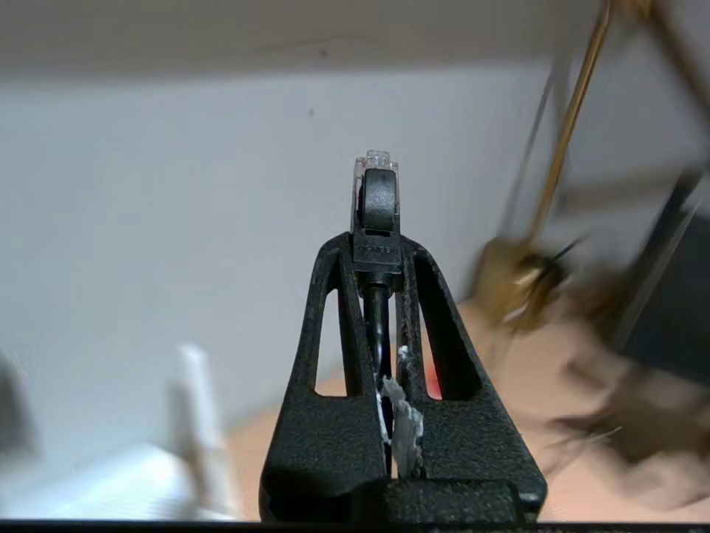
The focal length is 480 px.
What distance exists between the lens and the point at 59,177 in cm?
32.7

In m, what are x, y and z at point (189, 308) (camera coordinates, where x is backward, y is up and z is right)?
(-0.464, -0.041, -0.164)

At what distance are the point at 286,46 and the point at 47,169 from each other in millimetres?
214

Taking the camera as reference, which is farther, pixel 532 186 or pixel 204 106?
pixel 532 186

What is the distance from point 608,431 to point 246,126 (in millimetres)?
571

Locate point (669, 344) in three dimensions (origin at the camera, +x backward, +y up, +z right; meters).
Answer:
(-0.660, -0.105, 0.422)

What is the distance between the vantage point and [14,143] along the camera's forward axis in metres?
0.299

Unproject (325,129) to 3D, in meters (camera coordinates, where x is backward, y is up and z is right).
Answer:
(-0.481, 0.137, -0.031)

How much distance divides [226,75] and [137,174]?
106 millimetres

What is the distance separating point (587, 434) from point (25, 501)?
0.613m

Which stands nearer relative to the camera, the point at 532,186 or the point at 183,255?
the point at 183,255

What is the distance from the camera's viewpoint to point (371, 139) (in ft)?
1.751

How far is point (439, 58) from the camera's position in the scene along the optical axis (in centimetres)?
54.9

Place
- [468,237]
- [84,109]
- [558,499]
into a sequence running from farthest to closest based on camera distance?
[468,237], [558,499], [84,109]

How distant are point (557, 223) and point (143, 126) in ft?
2.436

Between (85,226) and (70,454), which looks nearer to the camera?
(85,226)

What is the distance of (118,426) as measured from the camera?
1.512 ft

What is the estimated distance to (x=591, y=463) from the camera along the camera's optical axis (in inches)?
22.44

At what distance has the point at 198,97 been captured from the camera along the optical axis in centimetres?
37.3

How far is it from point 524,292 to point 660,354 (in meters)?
0.192

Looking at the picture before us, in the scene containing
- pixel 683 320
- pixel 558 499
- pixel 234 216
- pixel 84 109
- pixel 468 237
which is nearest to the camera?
pixel 84 109

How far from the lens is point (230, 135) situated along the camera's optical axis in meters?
0.409

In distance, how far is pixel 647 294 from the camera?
652 millimetres
